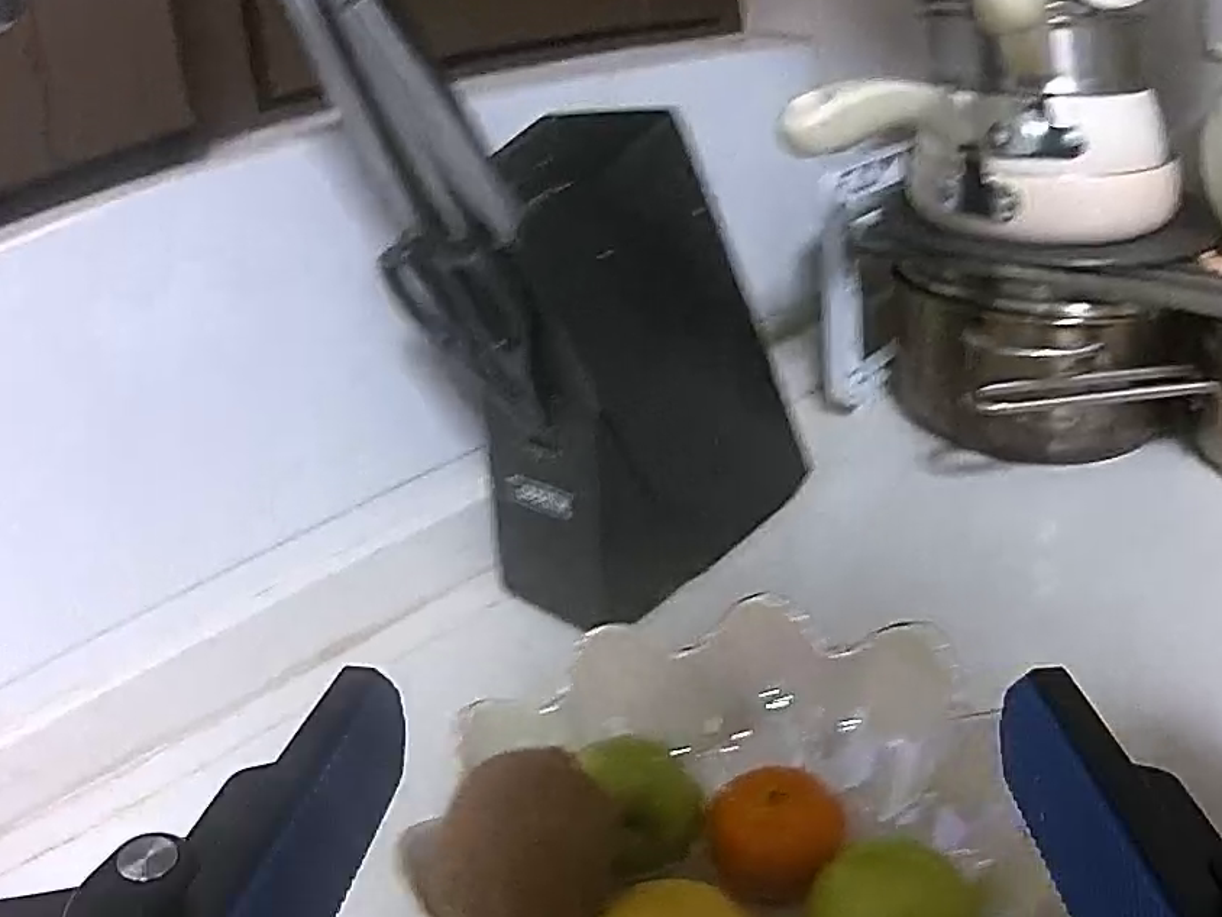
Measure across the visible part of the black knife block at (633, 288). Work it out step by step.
Physical size ≈ 23.1 cm
Edge pixels: (619, 112), (658, 601)
Size in pixels = sqrt((658 - 619)^2 + (601 - 112)^2) = 491 px
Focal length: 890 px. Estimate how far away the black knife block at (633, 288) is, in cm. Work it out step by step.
Depth = focal length * physical size / size in pixels = 890 * 23.1 / 491 = 41.9 cm
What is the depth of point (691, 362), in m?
0.408
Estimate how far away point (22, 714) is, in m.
0.315
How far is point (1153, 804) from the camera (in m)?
0.080
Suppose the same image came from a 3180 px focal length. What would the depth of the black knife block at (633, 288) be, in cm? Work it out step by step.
Depth = focal length * physical size / size in pixels = 3180 * 23.1 / 491 = 149.6 cm
